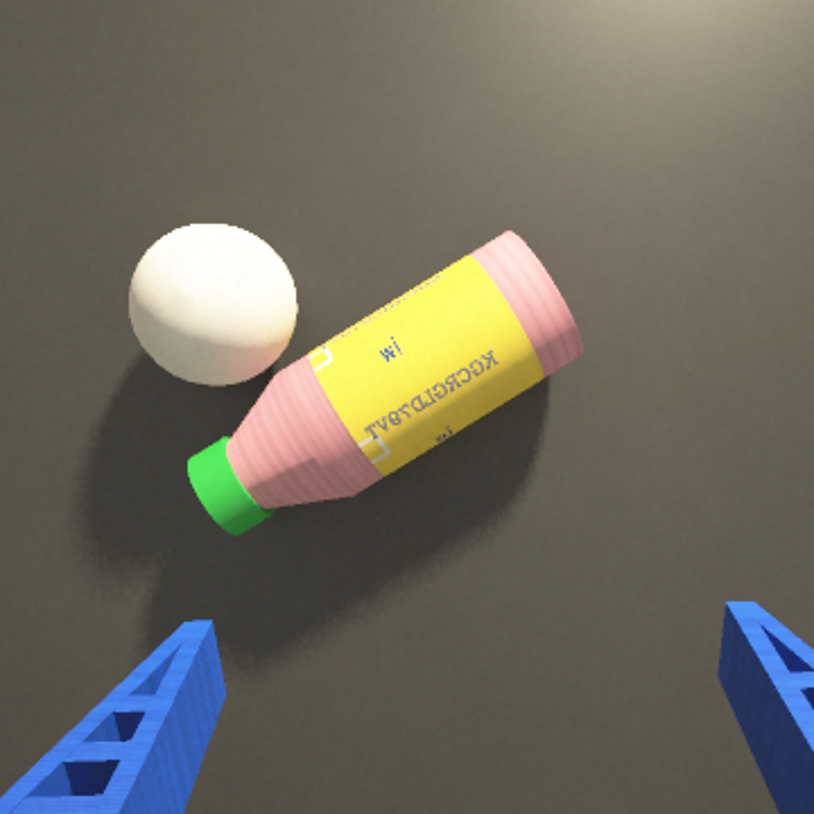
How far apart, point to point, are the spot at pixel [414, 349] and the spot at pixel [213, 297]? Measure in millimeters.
61
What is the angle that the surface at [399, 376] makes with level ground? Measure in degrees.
1
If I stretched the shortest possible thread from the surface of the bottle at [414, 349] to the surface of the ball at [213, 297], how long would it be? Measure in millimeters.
4
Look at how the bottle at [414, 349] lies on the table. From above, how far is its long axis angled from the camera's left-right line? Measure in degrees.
32
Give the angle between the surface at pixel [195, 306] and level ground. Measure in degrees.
11
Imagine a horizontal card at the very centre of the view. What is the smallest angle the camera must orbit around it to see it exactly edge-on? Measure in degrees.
86
